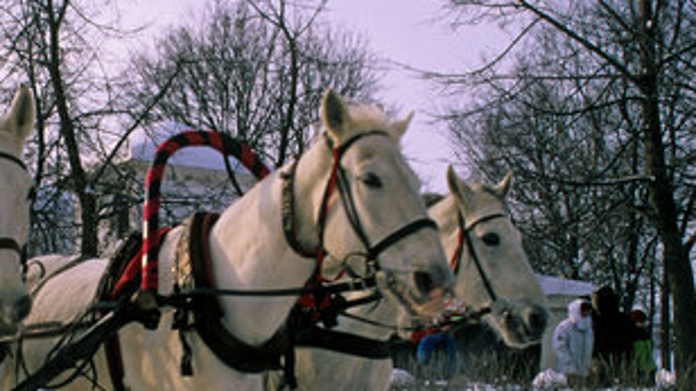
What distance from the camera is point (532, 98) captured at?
12.9 meters

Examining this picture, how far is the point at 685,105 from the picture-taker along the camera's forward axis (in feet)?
47.8

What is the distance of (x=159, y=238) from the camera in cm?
427

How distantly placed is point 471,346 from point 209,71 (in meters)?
12.6

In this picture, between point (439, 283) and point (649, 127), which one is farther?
point (649, 127)

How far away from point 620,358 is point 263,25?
17.0 metres

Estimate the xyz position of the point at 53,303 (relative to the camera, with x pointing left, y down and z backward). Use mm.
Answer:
(1647, 602, -4979)

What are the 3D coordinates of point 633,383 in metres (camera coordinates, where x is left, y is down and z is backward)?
(-2.89, 1.93, -9.75)

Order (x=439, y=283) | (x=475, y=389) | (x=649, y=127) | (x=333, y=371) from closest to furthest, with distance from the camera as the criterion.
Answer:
(x=439, y=283)
(x=333, y=371)
(x=475, y=389)
(x=649, y=127)

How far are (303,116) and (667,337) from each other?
9.79 metres

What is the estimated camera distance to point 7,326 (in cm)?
296

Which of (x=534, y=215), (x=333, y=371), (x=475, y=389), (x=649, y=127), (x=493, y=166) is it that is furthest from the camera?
(x=534, y=215)

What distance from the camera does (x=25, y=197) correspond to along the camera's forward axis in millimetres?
3459

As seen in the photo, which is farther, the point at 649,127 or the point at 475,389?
the point at 649,127

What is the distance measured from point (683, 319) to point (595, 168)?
12095mm

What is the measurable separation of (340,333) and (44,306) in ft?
5.52

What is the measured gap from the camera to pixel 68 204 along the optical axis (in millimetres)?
17140

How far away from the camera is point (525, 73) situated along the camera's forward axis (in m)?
12.3

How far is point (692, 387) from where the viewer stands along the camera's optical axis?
9743mm

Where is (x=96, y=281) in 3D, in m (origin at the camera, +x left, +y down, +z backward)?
(1.38, 0.47, -4.91)

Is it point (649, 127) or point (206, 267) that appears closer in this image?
point (206, 267)

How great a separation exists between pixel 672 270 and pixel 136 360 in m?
9.60

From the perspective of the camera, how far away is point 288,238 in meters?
3.75
